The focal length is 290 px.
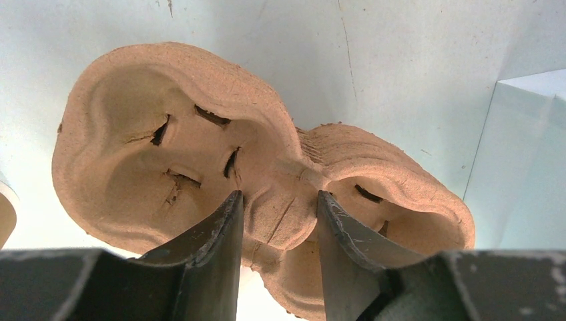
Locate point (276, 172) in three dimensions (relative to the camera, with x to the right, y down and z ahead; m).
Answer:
(-0.004, 0.005, 0.132)

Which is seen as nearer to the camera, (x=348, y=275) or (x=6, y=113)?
(x=348, y=275)

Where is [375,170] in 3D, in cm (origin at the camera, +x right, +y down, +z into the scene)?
(4.3, 0.4, 13.5)

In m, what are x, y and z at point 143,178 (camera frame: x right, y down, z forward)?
(-0.075, 0.009, 0.152)

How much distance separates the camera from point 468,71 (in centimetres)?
25.3

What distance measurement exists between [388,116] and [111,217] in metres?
0.227

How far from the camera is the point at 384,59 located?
0.763 feet

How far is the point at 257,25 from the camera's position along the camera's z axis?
0.201 meters

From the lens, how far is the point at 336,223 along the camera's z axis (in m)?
0.098

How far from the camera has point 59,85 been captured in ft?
0.635

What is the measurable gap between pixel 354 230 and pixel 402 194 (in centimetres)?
6.4

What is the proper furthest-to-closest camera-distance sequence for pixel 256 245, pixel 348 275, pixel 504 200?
pixel 504 200 > pixel 256 245 > pixel 348 275

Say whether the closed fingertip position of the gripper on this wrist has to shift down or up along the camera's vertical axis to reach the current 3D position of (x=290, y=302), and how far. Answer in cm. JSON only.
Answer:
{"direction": "down", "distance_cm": 6.4}

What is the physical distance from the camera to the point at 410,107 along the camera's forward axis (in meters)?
0.260

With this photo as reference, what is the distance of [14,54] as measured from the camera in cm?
18.0

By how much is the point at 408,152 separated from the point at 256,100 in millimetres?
215

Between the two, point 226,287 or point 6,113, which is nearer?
point 226,287

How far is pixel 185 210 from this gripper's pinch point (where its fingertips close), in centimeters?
5.5

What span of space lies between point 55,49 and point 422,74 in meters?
0.274

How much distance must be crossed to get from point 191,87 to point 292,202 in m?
0.069

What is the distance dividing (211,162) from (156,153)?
2.9cm

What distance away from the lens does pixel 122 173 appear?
0.144 m

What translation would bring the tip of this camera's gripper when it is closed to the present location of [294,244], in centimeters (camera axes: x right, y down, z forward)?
(0.7, 2.7, 0.4)

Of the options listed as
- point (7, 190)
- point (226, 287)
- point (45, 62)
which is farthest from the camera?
point (7, 190)

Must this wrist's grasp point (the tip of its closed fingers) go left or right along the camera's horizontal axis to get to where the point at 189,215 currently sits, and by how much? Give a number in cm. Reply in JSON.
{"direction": "left", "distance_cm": 5.1}

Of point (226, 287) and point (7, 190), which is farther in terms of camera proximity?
point (7, 190)

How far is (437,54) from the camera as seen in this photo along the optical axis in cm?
23.9
